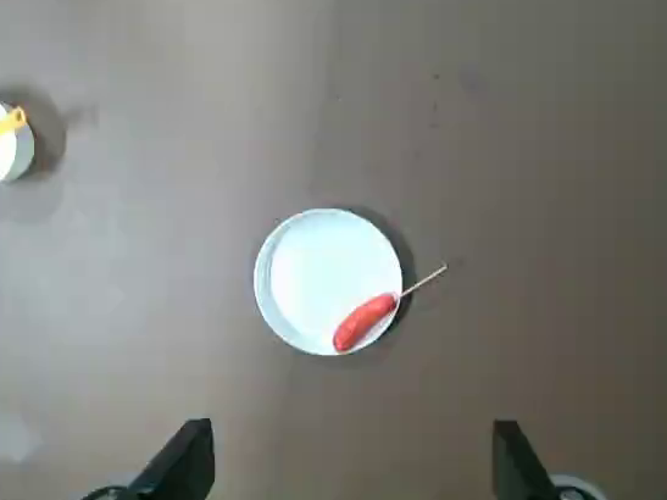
The hand-frame displacement from the fingertips to the plate at pixel (x=327, y=260) is 6 cm left, 0 cm up and 44 cm forward.
Projected onto the approach axis, the distance from the fingertips to the sausage at pixel (x=378, y=306) comes to 41 cm.
